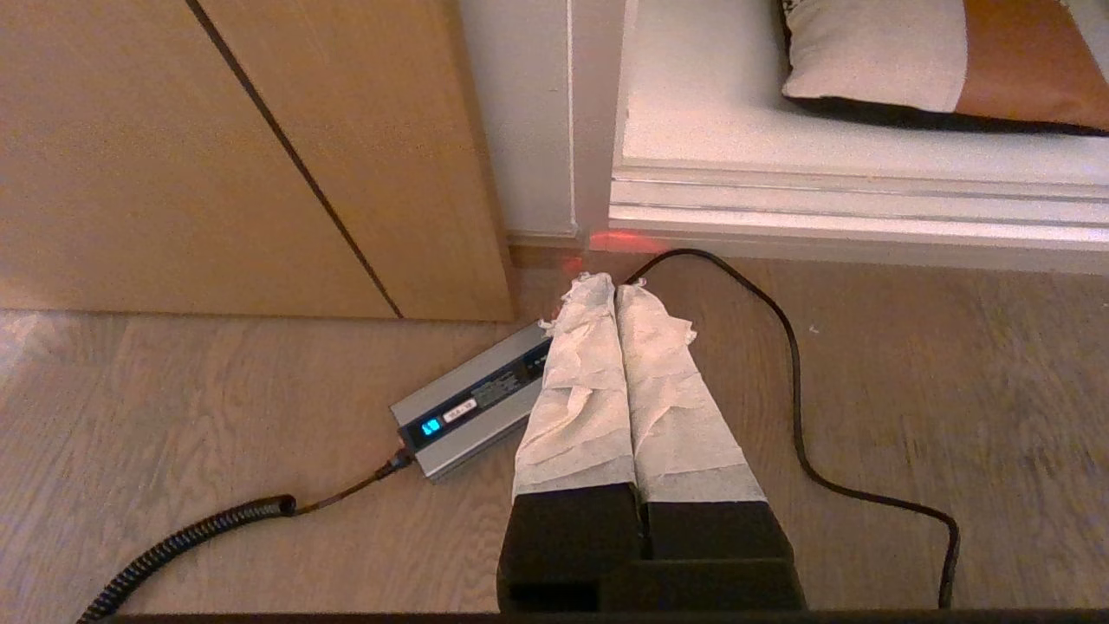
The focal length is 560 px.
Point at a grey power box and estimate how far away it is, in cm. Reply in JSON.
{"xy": [471, 406], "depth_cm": 69.9}
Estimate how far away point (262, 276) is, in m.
0.686
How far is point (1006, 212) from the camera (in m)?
0.766
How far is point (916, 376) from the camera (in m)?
0.749
